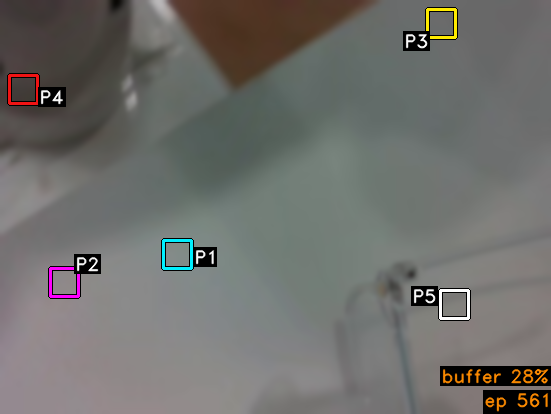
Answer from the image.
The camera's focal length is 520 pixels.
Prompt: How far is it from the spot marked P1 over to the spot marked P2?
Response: About 1.9 inches apart.

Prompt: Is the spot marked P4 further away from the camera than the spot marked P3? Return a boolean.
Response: true

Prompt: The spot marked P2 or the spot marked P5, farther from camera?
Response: Farther: the spot marked P5

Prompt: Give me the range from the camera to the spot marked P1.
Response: 9.3 inches.

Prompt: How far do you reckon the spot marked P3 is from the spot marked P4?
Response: The distance is about 20.0 inches.

